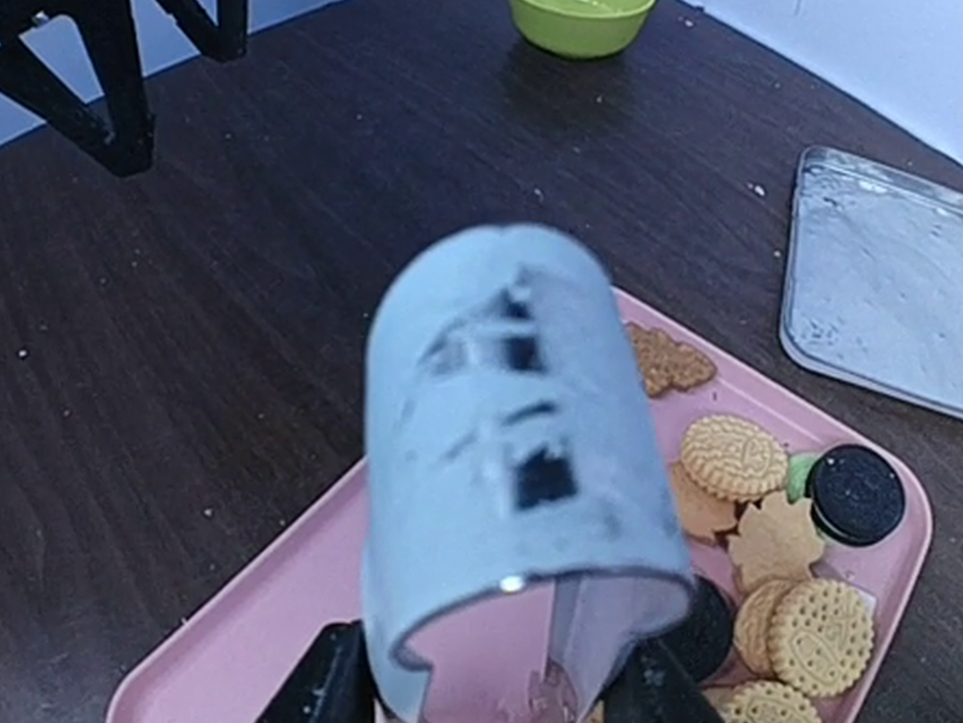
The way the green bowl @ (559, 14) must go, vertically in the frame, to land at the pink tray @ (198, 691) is down.
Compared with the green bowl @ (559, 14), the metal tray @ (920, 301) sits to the right in the photo.
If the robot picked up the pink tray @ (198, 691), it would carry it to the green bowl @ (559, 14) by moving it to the right in the frame.
